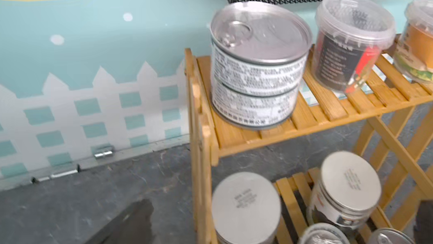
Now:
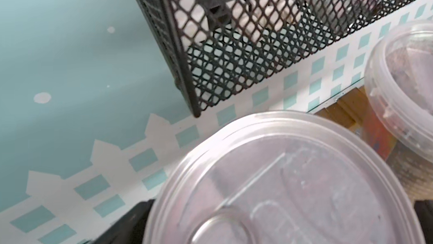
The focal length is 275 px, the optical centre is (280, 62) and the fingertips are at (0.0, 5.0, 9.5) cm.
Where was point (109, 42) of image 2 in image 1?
out of view
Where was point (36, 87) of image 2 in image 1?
[128, 9]
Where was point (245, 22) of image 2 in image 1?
out of view
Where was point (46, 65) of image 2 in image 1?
out of view
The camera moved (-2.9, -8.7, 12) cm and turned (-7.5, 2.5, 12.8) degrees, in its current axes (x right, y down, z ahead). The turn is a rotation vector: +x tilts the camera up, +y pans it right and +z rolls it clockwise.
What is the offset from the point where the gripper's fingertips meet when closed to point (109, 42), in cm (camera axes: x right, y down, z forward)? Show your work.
Match in image 1: out of view, so can't triangulate
Depth ≈ 25.5 cm
Right of the camera ≈ -16.0 cm
Down from the camera ≈ -1.7 cm
From the fingertips = (right, down, depth) - fingertips = (-16.0, -1.7, 25.5) - (0.0, 5.0, 9.5) = (-16.0, -6.7, 16.0) cm
Is that point where the fingertips would close? no
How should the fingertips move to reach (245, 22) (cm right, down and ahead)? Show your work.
Match in image 1: out of view, so can't triangulate
Depth ≈ 14.0 cm
Right of the camera = (x - centre x) * depth / focal length = (245 - 280) * 14.0 / 275 = -1.8 cm
Down from the camera = (y - centre y) * depth / focal length = (22 - 62) * 14.0 / 275 = -2.0 cm
From the fingertips = (right, down, depth) - fingertips = (-1.8, -2.0, 14.0) - (0.0, 5.0, 9.5) = (-1.8, -7.0, 4.5) cm
Is that point where the fingertips would close? no
